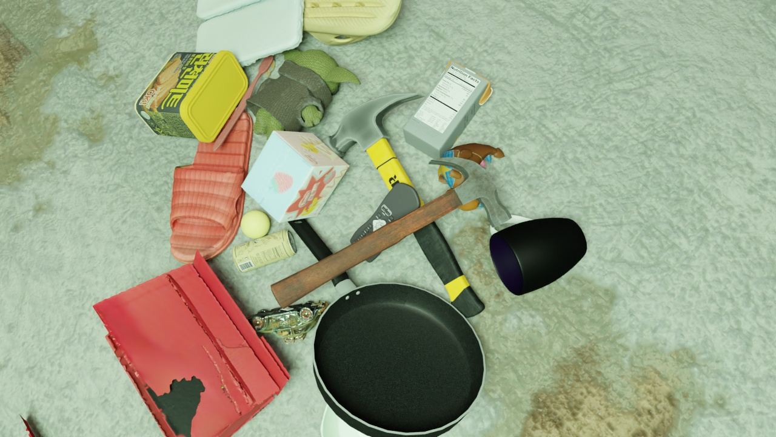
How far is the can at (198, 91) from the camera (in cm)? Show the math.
Edges: (137, 98), (242, 97)
Real span across the line of sight ~ 15.1 cm
Span in pixels = sqrt((242 - 137)**2 + (98 - 97)**2) = 105 px
Focal length ~ 560 px
Depth = focal length * real span / span in pixels = 560 * 15.1 / 105 = 80.5 cm
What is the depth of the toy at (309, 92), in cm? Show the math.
Edges: (254, 133), (331, 57)
Real span across the line of sight ~ 15.6 cm
Span in pixels = sqrt((331 - 254)**2 + (133 - 57)**2) = 108 px
Depth = focal length * real span / span in pixels = 560 * 15.6 / 108 = 80.9 cm
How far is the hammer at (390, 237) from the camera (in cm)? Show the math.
Edges: (271, 289), (502, 202)
Real span across the line of sight ~ 30.1 cm
Span in pixels = sqrt((502 - 271)**2 + (289 - 202)**2) = 247 px
Depth = focal length * real span / span in pixels = 560 * 30.1 / 247 = 68.2 cm
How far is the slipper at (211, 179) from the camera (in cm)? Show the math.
Edges: (241, 115), (224, 249)
Real span across the line of sight ~ 19.4 cm
Span in pixels = sqrt((241 - 224)**2 + (249 - 115)**2) = 135 px
Depth = focal length * real span / span in pixels = 560 * 19.4 / 135 = 80.5 cm
